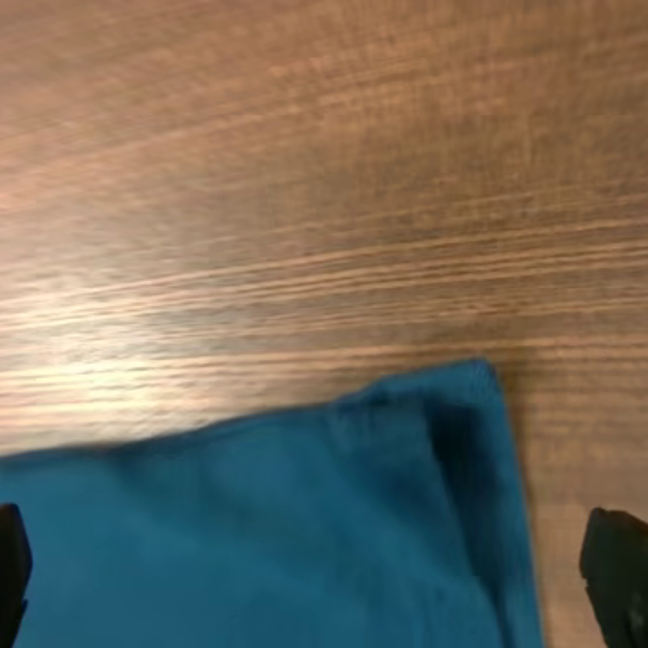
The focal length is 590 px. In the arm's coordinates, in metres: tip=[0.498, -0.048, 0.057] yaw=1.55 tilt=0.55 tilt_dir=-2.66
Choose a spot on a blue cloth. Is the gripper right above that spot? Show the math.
Blue cloth: at (314, 524)
Going straight down, the gripper lands at: (386, 463)
Gap right in the image ≈ -0.021 m
Gap up in the image ≈ -0.018 m
Image right, in the arm's axes = (cos(yaw), sin(yaw)) = (cos(1.55), sin(1.55)) = (0.021, 1.000)
Image up, in the arm's axes = (-sin(yaw), cos(yaw)) = (-1.000, 0.021)
Move = gap right × image right + gap up × image up = -0.021 × (0.021, 1.000) + (-0.018) × (-1.000, 0.021) = (0.018, -0.021) m
Goal = tip + move = (0.498, -0.048) + (0.018, -0.021) = (0.516, -0.069) m
Distance to move = √(0.018² + (-0.021)²) = 0.028 m
Lined up (within 0.02 m)? 0.028 ≥ 0.02, so no
